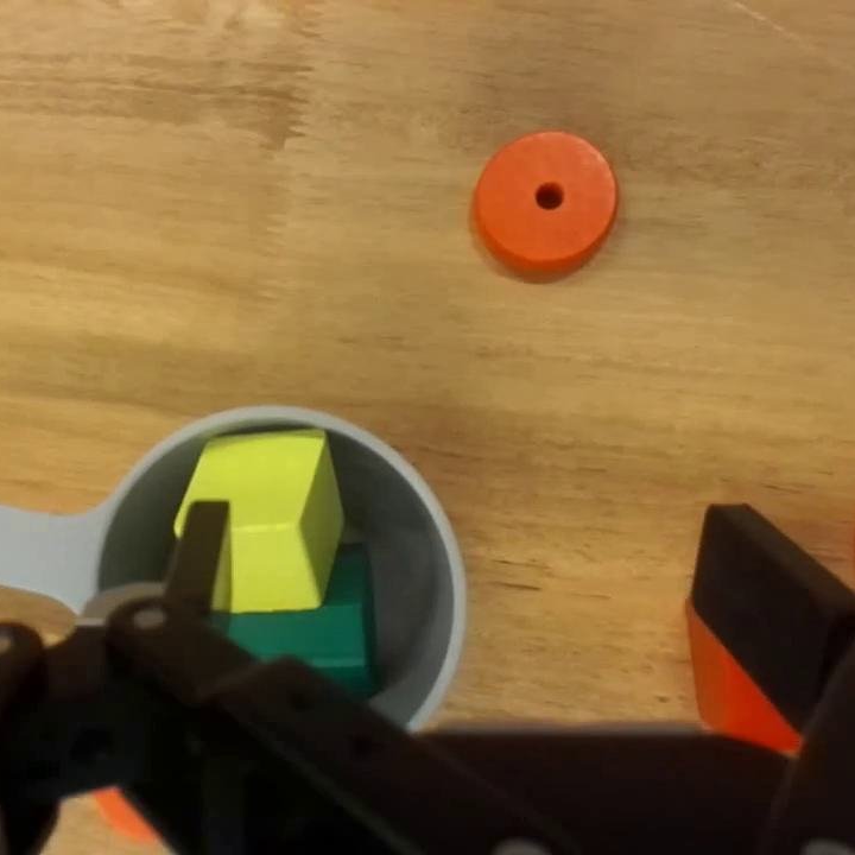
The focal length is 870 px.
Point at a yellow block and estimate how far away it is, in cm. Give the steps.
Pixel: (261, 470)
Opposite edges: (252, 433), (265, 611)
Apparent size = sqrt((265 - 252)**2 + (611 - 433)**2) = 178 px
Actual size ~ 4.3 cm
Depth = focal length * actual size / apparent size = 870 * 4.3 / 178 = 21.0 cm
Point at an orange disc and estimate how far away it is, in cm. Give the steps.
Pixel: (546, 188)
Opposite edges: (493, 254), (596, 151)
Apparent size = sqrt((596 - 493)**2 + (254 - 151)**2) = 146 px
Actual size ~ 3.8 cm
Depth = focal length * actual size / apparent size = 870 * 3.8 / 146 = 22.6 cm
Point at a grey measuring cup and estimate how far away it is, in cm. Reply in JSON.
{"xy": [87, 553], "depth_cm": 20.3}
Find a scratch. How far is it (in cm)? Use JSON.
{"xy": [852, 73], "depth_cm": 23.0}
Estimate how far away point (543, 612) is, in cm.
24.2
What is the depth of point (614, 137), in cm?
24.0
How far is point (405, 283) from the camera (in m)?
0.249
